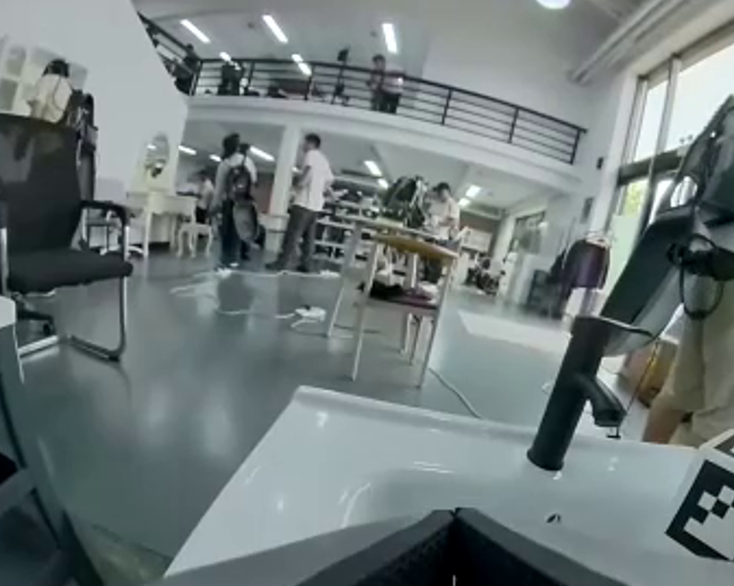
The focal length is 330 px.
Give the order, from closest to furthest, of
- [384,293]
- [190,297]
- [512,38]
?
[384,293], [190,297], [512,38]

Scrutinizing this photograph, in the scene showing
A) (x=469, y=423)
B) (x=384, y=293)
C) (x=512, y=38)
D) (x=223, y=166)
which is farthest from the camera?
(x=512, y=38)

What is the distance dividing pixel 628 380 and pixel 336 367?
7.916ft

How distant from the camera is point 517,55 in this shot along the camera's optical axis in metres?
5.06

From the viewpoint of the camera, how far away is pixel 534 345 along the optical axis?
2852mm

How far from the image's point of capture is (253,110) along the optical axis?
597.6 centimetres

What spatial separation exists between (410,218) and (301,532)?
206.0cm

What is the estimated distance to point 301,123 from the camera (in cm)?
592.0

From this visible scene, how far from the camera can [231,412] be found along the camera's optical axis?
123.2cm

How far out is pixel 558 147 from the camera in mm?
5151

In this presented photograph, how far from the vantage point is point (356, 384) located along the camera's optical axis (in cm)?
157.4

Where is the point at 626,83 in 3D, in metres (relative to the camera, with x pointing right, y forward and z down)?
(3.756, 3.824, -3.523)

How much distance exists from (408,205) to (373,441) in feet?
6.65

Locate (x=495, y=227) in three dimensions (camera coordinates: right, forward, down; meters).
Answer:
(2.459, 6.167, -1.348)

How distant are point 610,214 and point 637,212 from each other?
2.108ft

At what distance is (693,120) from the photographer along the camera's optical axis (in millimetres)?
2578

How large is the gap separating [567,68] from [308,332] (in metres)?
6.43

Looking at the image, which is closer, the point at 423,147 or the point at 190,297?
the point at 190,297

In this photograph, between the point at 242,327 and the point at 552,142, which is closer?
the point at 242,327

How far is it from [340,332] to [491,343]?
1.31 meters

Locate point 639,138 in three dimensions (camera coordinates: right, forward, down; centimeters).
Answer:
(394.3, 382.0, -259.2)

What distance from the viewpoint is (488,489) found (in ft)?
0.93
